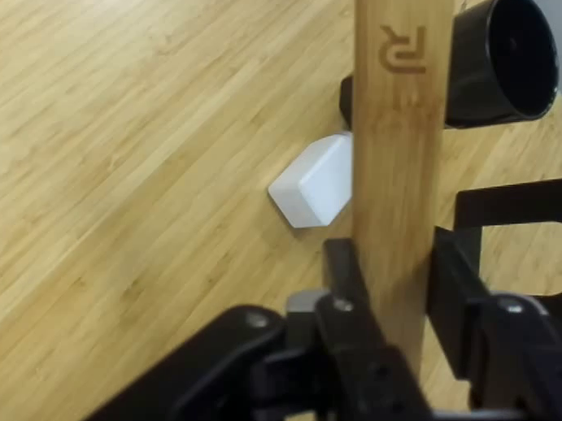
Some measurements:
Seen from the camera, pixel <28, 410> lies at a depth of 293 millimetres.
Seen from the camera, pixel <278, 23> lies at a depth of 407 millimetres.
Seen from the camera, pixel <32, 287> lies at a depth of 298 millimetres.
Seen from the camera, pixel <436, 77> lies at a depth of 144 millimetres.
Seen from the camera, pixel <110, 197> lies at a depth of 326 millimetres.
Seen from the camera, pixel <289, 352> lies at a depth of 119 millimetres.
